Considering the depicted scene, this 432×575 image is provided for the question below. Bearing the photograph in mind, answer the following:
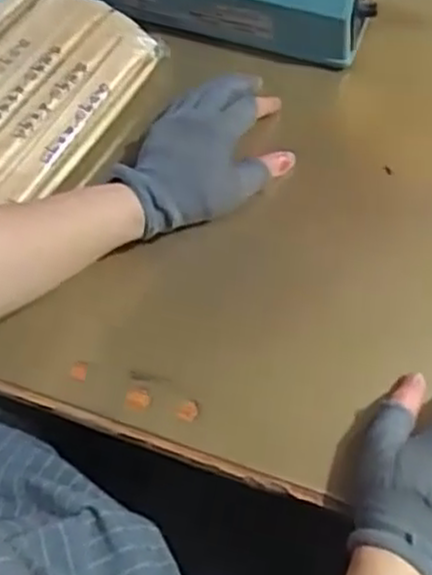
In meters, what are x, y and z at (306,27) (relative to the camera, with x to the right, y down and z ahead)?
(0.074, -0.216, 0.604)

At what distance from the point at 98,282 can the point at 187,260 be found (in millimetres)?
67

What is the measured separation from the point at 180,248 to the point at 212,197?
4.8 centimetres

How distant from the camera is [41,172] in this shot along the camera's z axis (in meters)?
0.59

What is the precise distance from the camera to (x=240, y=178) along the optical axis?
571 millimetres

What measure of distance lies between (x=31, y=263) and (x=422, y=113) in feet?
1.57

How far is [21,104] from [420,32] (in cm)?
37.0

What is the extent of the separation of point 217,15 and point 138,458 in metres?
0.36

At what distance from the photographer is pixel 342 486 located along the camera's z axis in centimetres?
49.9

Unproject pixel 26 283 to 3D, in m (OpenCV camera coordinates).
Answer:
(-0.113, -0.004, 0.473)

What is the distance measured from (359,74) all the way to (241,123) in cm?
23.4

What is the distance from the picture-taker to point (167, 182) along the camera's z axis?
21.69 inches

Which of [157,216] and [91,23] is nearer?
[157,216]

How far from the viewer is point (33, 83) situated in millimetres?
601

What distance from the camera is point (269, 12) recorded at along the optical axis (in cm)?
60.4

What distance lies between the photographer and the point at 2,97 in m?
0.60

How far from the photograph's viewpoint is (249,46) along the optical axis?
64.9 centimetres

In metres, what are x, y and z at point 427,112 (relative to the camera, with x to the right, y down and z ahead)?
(0.224, -0.185, 0.771)

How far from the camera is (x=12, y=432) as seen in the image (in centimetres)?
57.9
